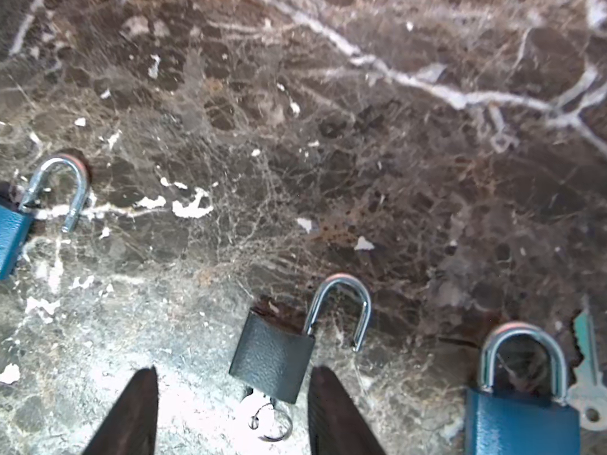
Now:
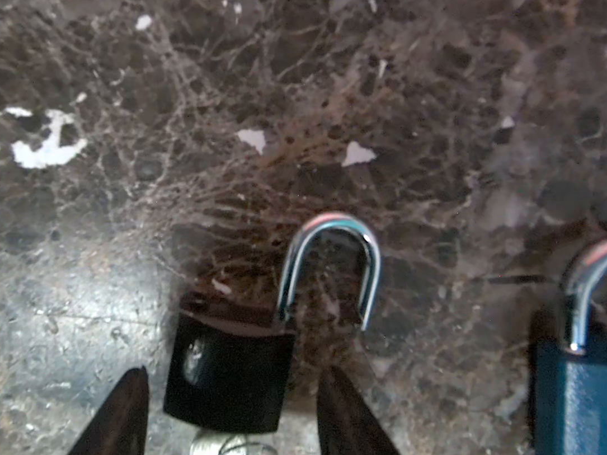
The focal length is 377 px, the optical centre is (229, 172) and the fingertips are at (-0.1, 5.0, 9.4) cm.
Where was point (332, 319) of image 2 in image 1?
[338, 343]
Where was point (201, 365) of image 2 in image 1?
[256, 344]
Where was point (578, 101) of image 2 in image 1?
[496, 238]
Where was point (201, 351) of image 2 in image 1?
[257, 335]
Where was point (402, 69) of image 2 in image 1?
[393, 201]
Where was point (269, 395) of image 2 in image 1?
[293, 376]
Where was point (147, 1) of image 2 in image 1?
[259, 143]
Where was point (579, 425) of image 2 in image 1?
[485, 438]
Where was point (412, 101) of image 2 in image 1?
[397, 220]
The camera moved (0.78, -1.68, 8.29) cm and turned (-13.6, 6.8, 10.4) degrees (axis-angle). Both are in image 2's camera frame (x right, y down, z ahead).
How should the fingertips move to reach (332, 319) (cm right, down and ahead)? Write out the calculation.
Same point in image 1: (338, 343)
Lens distortion: small, but non-square pixels can throw off triangulation
Depth by eye ≈ 10.6 cm
Right of the camera ≈ 2.9 cm
Down from the camera ≈ 3.9 cm
From the fingertips = (right, down, depth) − fingertips = (2.9, 3.9, 10.6) − (-0.1, 5.0, 9.4) = (3.0, -1.1, 1.2) cm
Between the fingers? no
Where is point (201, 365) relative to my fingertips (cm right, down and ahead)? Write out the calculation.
Same point in image 1: (256, 344)
Lens distortion: small
Without the rotation = (256, 344) rotated by (13.6, -6.8, -10.4) degrees = (231, 241)
Parallax in y = 241 − 365 = -124 px
Pixels from centre = 241 − 172 = 69 px
Depth = (focal length × move down − pixels from centre × move ahead) ÷ parallax = (377 × (-1.68) − 69 × 8.29) ÷ (-124) = (-633.36 − 572.01) ÷ (-124) = -1205.37 ÷ (-124) = 9.7 cm
Right of the camera ≈ -0.7 cm
Down from the camera ≈ 4.6 cm
From the fingertips = (right, down, depth) − fingertips = (-0.7, 4.6, 9.7) − (-0.1, 5.0, 9.4) = (-0.6, -0.4, 0.3) cm
Between the fingers? yes
